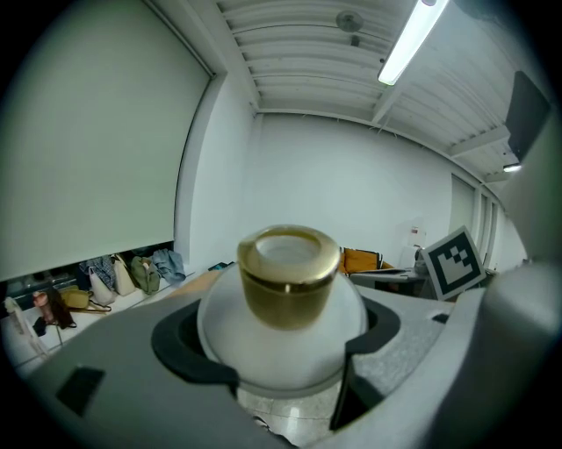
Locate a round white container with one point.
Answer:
(281, 352)

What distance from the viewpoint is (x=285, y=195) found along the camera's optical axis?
205.3 cm

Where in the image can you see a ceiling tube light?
[408,45]

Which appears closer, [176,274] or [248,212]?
[176,274]

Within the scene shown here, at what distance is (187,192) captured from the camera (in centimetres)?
110.8

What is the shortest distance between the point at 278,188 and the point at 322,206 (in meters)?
0.74

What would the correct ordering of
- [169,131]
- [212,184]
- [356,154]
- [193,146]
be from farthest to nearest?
1. [356,154]
2. [212,184]
3. [193,146]
4. [169,131]

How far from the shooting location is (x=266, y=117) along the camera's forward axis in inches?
78.57

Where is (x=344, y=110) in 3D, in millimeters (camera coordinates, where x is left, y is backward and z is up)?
(-1040, -1648, 1812)

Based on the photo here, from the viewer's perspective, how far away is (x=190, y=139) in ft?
3.50

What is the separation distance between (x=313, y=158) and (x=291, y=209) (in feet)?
2.90

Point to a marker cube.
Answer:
[452, 262]

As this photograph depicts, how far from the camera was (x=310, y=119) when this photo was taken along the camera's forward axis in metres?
1.90

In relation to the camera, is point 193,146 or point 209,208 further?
point 209,208

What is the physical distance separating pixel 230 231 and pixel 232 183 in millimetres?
701

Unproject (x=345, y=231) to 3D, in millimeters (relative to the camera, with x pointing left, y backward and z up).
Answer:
(-1024, -1963, -166)

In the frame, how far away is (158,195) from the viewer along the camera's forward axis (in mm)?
909

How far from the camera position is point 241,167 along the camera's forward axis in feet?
6.36

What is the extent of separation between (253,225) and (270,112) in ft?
6.58

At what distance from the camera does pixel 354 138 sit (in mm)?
1822
